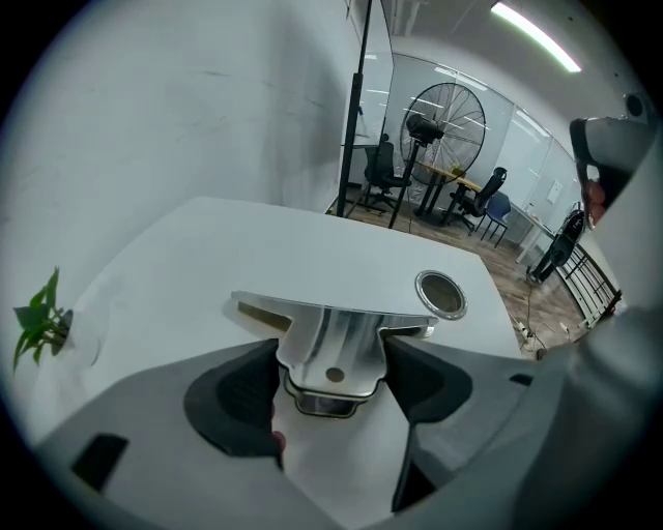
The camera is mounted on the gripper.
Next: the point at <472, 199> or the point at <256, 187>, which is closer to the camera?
the point at <256, 187>
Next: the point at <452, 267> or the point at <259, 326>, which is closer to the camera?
the point at <259, 326>
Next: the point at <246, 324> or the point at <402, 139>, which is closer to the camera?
the point at <246, 324>
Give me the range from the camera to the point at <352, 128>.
54.4 cm
